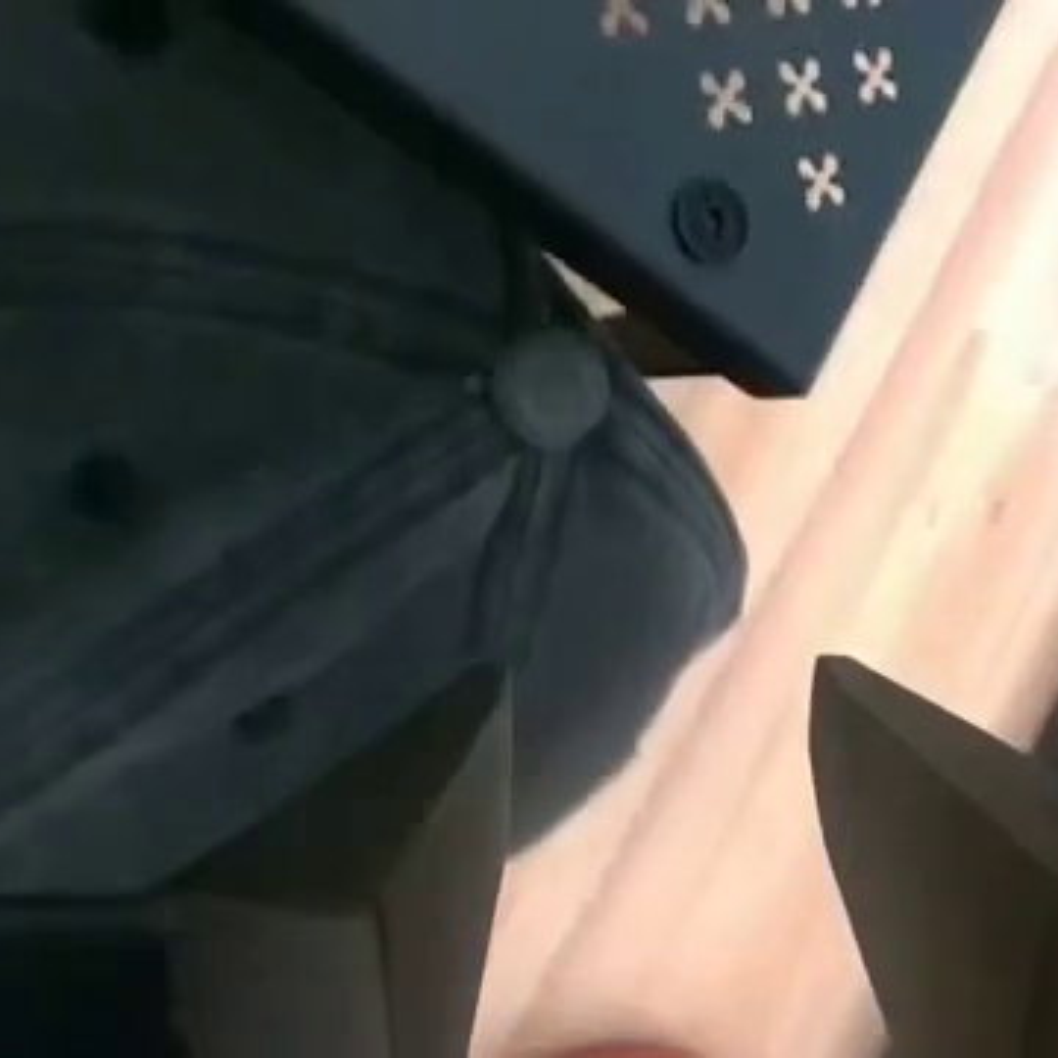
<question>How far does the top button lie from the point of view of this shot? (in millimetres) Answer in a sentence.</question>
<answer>I'd say 137mm.</answer>
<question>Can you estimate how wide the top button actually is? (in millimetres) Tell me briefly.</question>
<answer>Probably around 16mm.</answer>
